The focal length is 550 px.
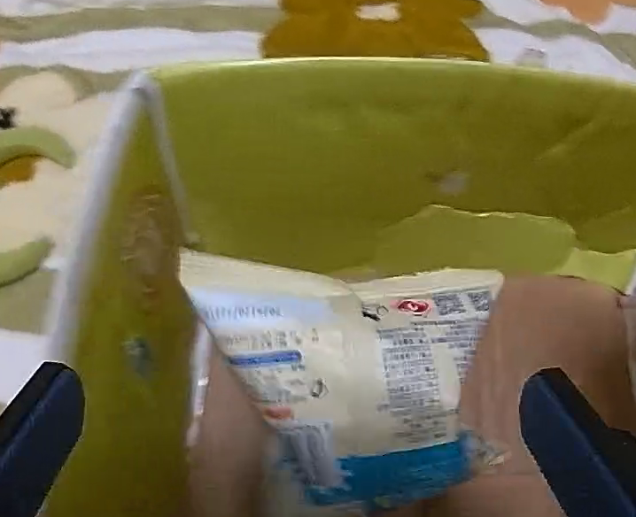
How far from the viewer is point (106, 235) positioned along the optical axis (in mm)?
155

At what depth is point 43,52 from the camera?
58.3 centimetres

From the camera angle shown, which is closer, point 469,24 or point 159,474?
point 159,474

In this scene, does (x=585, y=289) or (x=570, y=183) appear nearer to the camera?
(x=570, y=183)

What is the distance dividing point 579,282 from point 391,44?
1.277ft

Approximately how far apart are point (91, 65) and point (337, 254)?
475mm

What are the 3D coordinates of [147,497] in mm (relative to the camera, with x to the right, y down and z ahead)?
(-63, 91, 184)

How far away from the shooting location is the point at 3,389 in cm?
43.2

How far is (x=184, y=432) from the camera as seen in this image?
8.99 inches

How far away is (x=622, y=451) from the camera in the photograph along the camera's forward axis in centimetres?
8.3

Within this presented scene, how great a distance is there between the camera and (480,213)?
240 millimetres

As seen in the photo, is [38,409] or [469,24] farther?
[469,24]

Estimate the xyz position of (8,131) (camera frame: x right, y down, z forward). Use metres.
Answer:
(-0.345, -0.137, 0.527)

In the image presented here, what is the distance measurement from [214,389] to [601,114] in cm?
20.5

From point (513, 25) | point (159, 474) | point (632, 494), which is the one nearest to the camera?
point (632, 494)

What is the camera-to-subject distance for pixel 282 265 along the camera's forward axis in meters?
0.26

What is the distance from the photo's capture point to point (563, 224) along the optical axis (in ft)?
0.80

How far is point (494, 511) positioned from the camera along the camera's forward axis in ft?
0.73

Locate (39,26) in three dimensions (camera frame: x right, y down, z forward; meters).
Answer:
(-0.365, -0.300, 0.601)

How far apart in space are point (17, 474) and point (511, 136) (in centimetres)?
19.5

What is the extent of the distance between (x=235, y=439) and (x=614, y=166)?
20.6cm

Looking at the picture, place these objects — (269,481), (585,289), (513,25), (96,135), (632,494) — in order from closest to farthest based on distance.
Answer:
(632,494) → (269,481) → (585,289) → (96,135) → (513,25)

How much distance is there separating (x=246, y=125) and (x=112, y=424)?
0.365 ft
